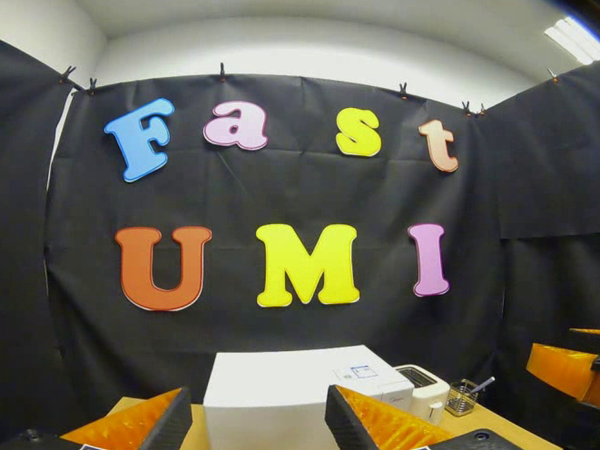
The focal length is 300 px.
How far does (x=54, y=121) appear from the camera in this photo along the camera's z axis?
0.657 meters

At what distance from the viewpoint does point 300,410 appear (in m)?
0.377

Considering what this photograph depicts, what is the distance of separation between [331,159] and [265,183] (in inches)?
10.08

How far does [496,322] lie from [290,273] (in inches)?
35.03

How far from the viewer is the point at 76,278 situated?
66.6 centimetres

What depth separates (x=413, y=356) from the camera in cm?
88.8

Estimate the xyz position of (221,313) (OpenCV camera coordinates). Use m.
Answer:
(-0.230, 0.296, 0.798)

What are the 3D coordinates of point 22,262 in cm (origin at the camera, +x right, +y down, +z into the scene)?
(-78.8, 8.4, 53.7)

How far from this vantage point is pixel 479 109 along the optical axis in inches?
49.87

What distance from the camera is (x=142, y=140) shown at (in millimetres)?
833

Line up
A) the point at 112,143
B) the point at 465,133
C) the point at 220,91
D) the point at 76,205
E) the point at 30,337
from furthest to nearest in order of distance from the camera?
the point at 465,133
the point at 220,91
the point at 112,143
the point at 76,205
the point at 30,337

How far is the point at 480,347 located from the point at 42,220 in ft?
5.440

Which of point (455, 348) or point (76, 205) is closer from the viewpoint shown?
point (76, 205)

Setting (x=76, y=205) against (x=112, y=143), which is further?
(x=112, y=143)

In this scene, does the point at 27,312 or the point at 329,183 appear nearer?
the point at 27,312

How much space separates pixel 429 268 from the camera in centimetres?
96.4

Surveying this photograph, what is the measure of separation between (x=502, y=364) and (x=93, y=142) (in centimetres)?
181.4

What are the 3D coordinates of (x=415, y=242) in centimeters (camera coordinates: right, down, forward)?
(41.3, 6.0, 97.8)

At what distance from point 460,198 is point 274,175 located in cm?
72.6

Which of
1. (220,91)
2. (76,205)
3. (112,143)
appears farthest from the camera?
(220,91)

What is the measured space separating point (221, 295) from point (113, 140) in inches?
28.18

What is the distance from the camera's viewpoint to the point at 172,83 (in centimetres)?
91.0

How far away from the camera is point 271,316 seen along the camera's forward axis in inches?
32.72
